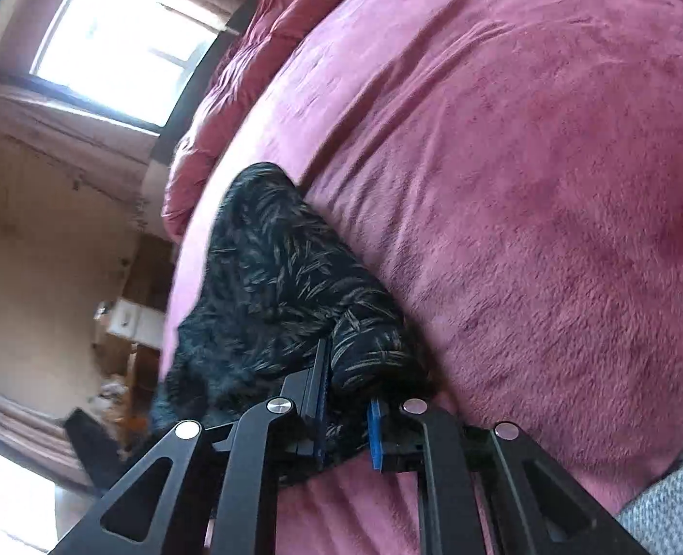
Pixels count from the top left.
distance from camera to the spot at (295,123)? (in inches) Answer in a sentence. The camera's distance to the spot at (295,123) comes out to 12.4 inches.
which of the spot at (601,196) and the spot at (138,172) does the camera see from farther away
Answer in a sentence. Between the spot at (601,196) and the spot at (138,172), the one lying at greater depth is the spot at (138,172).
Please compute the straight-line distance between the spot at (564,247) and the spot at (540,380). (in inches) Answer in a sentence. A string stretched from the spot at (564,247) to the spot at (540,380) would measure 1.5 inches.
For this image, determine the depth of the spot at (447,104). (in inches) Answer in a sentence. The spot at (447,104) is at a depth of 4.9 inches.
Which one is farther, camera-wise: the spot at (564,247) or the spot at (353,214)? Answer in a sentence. Of the spot at (564,247) and the spot at (353,214), the one with the larger depth is the spot at (353,214).
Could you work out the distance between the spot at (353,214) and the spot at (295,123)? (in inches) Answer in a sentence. In the real scene, the spot at (353,214) and the spot at (295,123) are separated by 8.8 inches, point to point.
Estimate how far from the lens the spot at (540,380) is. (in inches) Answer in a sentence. Seen from the camera, the spot at (540,380) lies at a depth of 2.5 inches.
